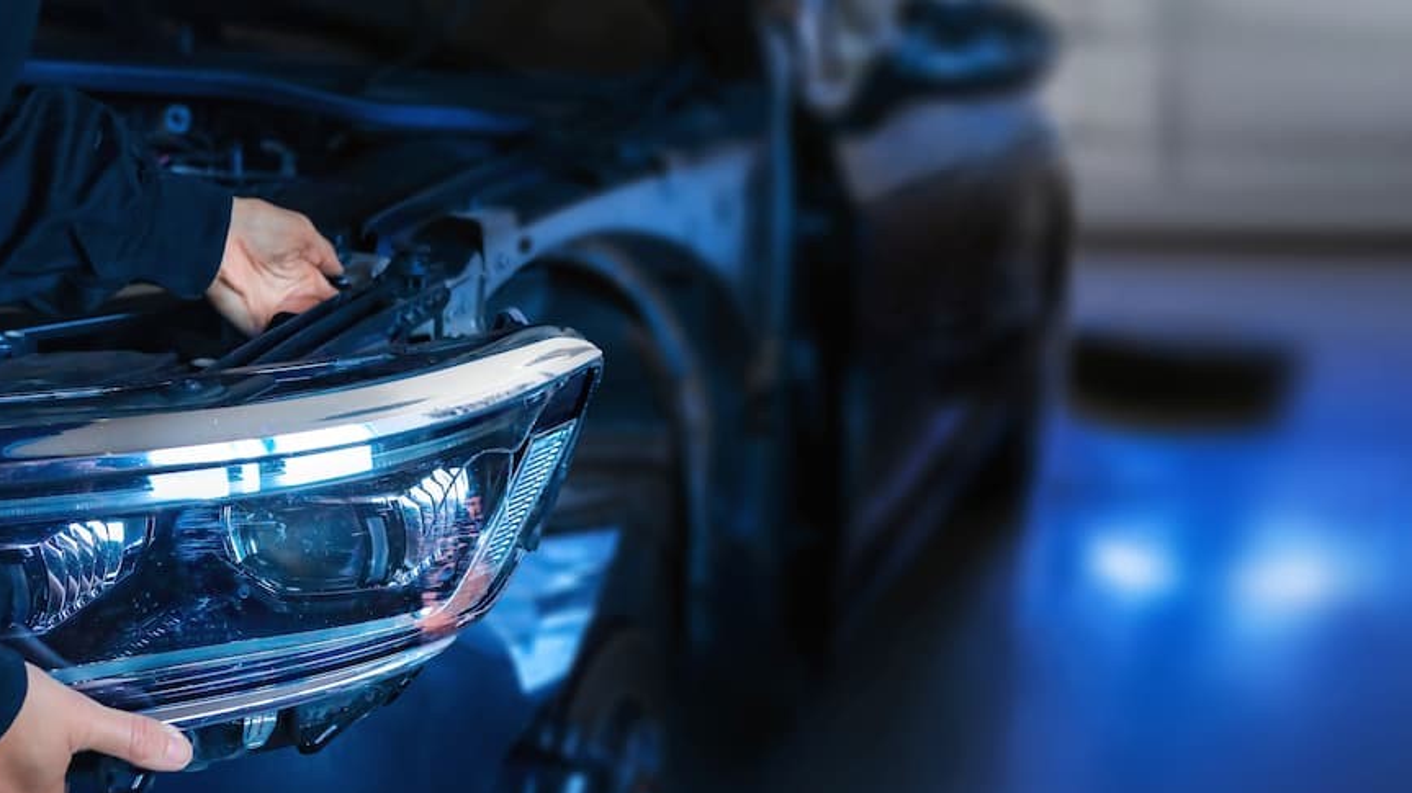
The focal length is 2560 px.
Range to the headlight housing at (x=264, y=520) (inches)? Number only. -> 74.7
